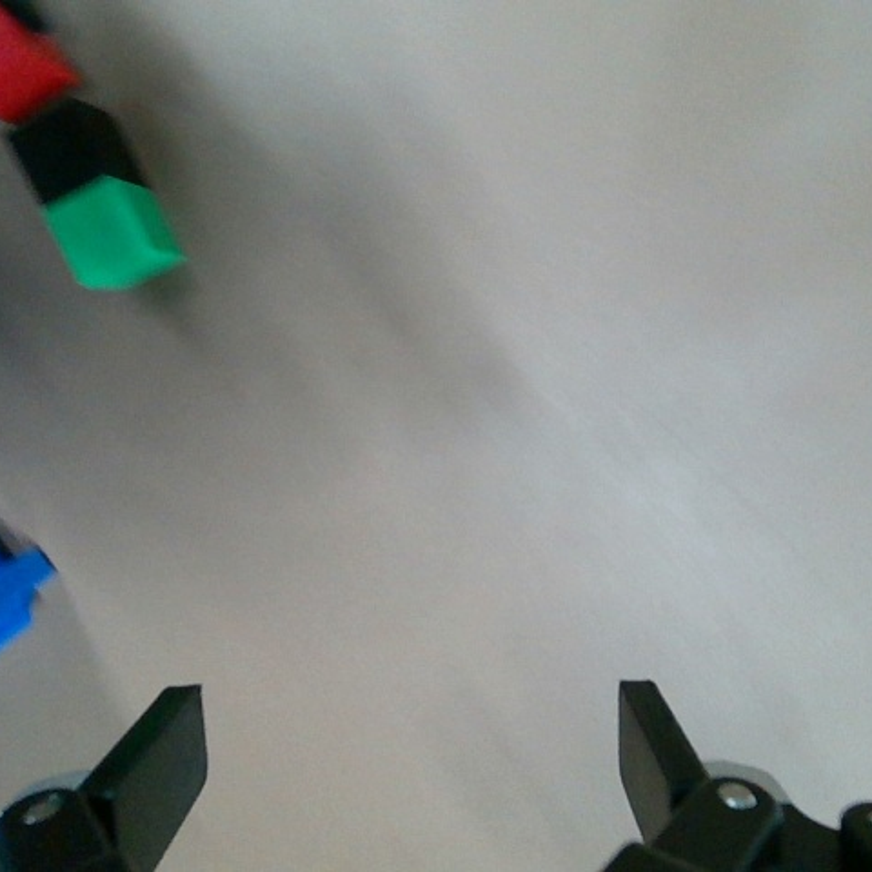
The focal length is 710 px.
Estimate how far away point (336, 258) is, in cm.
32.4
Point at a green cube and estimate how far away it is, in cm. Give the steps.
Position in the image: (109, 226)
Edges: (66, 257), (161, 210)
Size in the image = sqrt((161 - 66)**2 + (257 - 210)**2) = 106 px
Real size ~ 4.5 cm
Depth = focal length * real size / size in the image = 710 * 4.5 / 106 = 30.1 cm
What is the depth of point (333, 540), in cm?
35.2
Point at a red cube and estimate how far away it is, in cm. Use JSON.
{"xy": [0, 68], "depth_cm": 25.5}
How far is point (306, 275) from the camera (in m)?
0.326
